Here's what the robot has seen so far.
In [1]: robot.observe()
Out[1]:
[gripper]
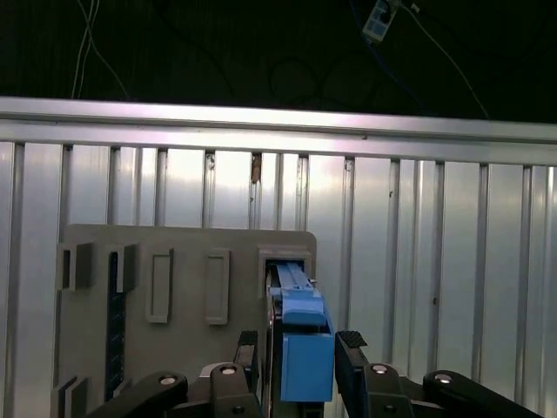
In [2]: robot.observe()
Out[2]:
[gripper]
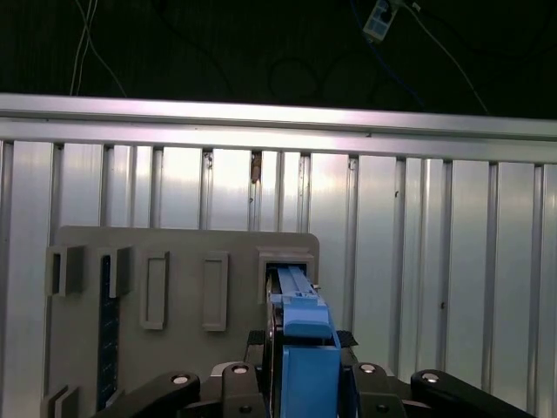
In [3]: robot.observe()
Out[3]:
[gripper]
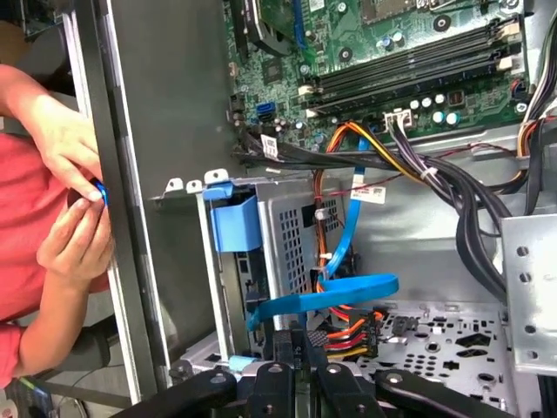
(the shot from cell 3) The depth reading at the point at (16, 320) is 61.6 cm.
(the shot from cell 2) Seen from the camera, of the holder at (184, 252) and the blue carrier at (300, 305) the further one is the holder.
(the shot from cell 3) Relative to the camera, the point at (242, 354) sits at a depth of 21.2 cm.
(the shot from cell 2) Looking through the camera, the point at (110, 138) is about 27.9 cm away.
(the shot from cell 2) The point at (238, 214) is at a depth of 28.2 cm.
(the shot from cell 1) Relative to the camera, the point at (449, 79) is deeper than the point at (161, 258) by 86.4 cm.
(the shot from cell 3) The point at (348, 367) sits 11.6 cm from the camera.
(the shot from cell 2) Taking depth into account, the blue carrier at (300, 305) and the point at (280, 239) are 13.8 cm apart.
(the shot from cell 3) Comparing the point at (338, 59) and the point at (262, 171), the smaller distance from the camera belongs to the point at (338, 59).
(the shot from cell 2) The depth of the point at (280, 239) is 27.6 cm.
